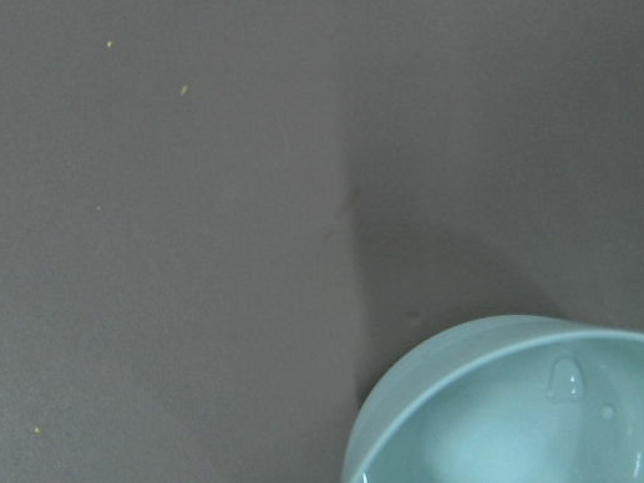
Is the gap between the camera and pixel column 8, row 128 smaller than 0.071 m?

no

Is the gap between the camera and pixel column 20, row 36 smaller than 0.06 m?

no

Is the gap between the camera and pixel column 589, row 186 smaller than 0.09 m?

no

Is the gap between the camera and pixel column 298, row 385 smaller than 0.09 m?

no

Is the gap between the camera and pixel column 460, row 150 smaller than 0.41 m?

yes

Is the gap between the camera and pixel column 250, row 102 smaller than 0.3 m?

yes

